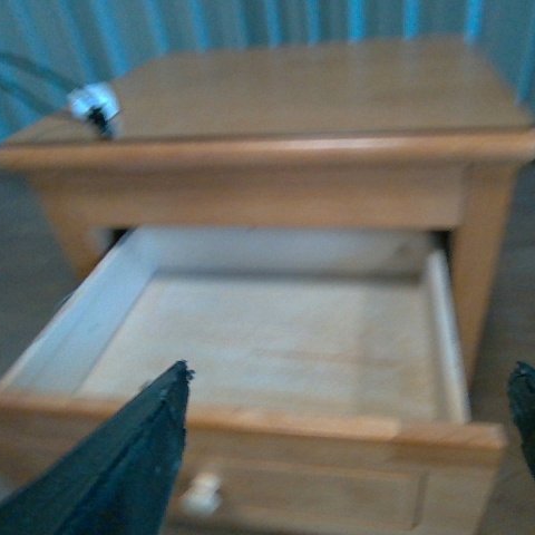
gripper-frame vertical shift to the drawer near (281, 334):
Down: 21.6cm
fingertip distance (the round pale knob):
24.1cm
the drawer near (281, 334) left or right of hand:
Left
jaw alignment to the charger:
Left: 20.8cm, up: 0.1cm
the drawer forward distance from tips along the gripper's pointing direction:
28.9cm
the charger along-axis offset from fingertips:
35.6cm
